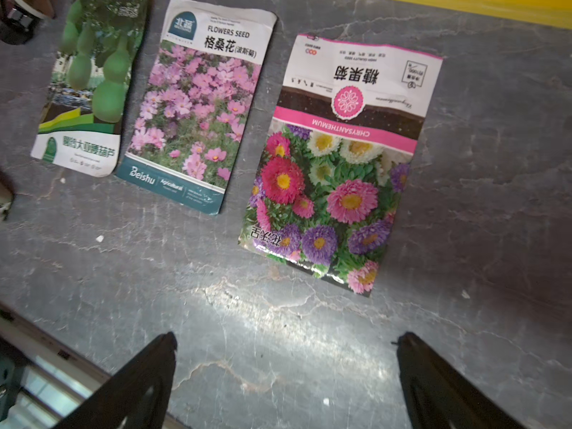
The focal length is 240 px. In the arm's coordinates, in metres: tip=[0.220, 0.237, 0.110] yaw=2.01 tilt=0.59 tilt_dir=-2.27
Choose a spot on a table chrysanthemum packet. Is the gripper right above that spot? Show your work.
Table chrysanthemum packet: at (341, 167)
Going straight down, the gripper lands at: (317, 288)
Offset right in the picture: about 0.019 m
Offset up in the picture: about 0.089 m
Picture right, in the arm's axes = (cos(yaw), sin(yaw)) = (cos(2.01), sin(2.01)) = (-0.425, 0.905)
Picture up, in the arm's axes = (-sin(yaw), cos(yaw)) = (-0.905, -0.425)
Move = offset right * picture right + offset up * picture up = 0.019 * (-0.425, 0.905) + 0.089 * (-0.905, -0.425) = (-0.089, -0.021) m
Goal = tip + move = (0.220, 0.237) + (-0.089, -0.021) = (0.131, 0.216) m
Distance to move = sqrt((-0.089)^2 + (-0.021)^2) = 0.091 m
Lined up (within 0.02 m)? 0.091 >= 0.02, so no
